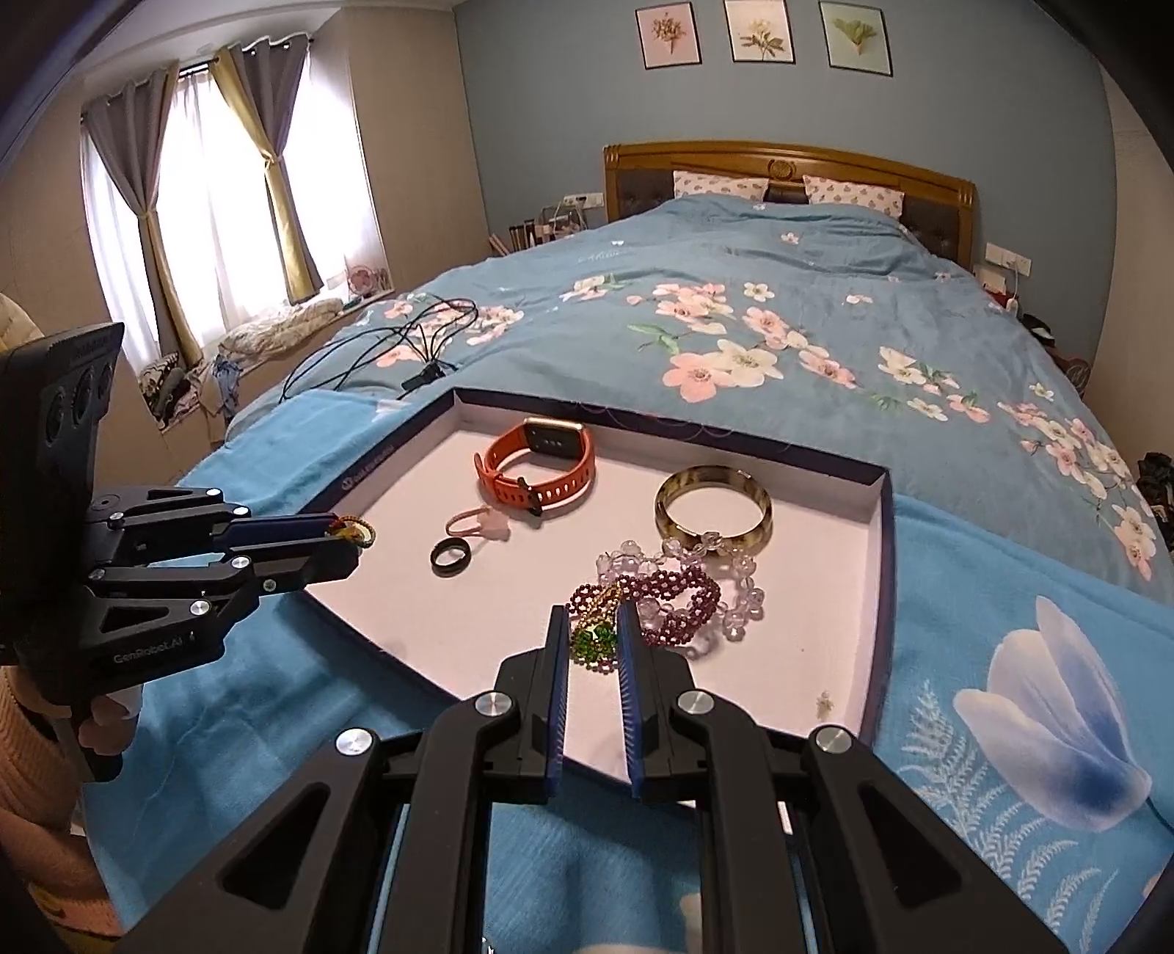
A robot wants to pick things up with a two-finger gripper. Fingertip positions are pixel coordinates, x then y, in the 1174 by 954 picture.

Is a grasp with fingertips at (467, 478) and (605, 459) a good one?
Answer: Yes

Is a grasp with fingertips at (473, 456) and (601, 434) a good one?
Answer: No

